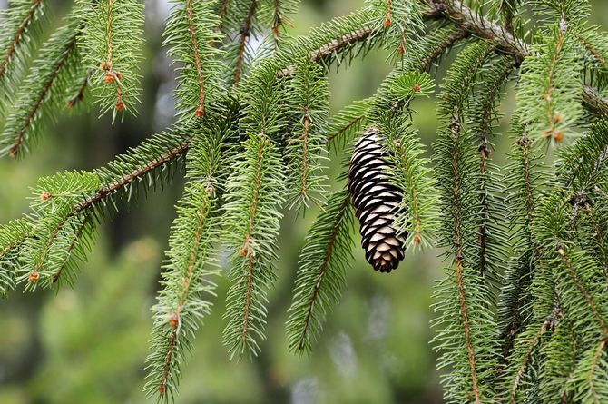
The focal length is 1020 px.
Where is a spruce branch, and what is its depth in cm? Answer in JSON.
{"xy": [191, 255], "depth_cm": 77.7}
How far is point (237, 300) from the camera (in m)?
0.847
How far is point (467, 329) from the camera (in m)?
0.821
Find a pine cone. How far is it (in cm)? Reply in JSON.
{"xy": [376, 203], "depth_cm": 83.1}
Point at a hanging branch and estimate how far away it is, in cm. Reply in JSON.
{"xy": [462, 241], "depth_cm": 86.4}
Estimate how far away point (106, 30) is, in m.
0.843
